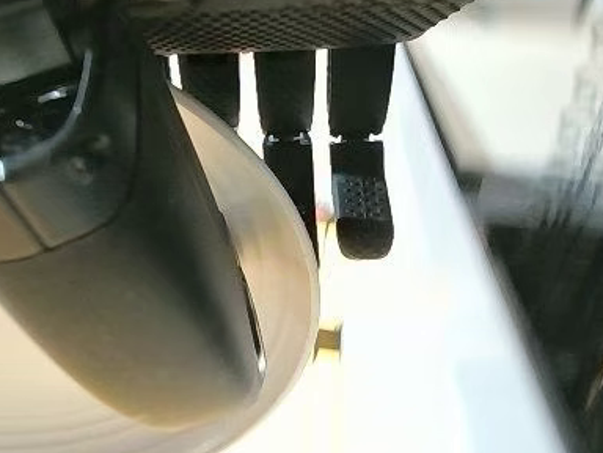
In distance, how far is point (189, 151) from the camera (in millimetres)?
65

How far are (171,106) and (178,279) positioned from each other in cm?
2.4

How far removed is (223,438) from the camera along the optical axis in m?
0.16

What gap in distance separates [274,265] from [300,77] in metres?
0.06

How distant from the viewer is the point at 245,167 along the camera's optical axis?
0.10m

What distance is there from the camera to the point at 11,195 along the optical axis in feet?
0.15

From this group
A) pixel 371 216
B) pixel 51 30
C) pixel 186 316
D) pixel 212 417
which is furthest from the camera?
pixel 371 216

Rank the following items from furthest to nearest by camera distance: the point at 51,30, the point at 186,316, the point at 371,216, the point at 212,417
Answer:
the point at 371,216, the point at 212,417, the point at 186,316, the point at 51,30

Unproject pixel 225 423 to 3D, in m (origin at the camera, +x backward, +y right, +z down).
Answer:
(-0.159, -0.026, 0.068)

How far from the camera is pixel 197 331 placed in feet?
0.24

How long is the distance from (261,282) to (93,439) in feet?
0.36

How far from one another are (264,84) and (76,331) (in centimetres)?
9.9

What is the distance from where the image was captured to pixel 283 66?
0.453 ft

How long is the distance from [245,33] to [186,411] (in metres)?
0.07

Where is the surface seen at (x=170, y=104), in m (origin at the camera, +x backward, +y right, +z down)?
(-0.062, -0.017, -0.016)

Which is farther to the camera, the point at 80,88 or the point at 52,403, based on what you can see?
the point at 52,403

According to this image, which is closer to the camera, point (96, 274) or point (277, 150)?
point (96, 274)

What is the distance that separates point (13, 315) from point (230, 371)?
0.04 meters

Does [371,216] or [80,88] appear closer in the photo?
[80,88]

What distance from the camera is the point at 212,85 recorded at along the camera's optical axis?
12.9 centimetres

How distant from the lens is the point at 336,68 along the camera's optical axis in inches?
5.49

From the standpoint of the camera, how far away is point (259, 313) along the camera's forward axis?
0.444 feet

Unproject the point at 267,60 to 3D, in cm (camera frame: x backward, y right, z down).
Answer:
(-13.7, -1.0, -4.7)
